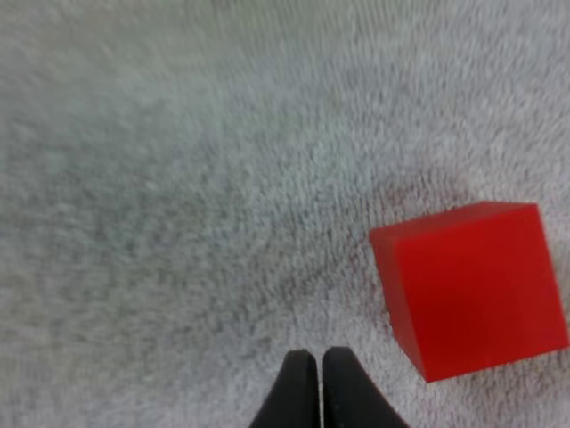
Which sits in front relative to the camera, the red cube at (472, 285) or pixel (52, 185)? The red cube at (472, 285)
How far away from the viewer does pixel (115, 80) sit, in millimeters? 172 mm
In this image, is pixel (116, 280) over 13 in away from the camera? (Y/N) N
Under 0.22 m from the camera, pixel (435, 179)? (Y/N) Y
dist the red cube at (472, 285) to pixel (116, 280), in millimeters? 107 mm
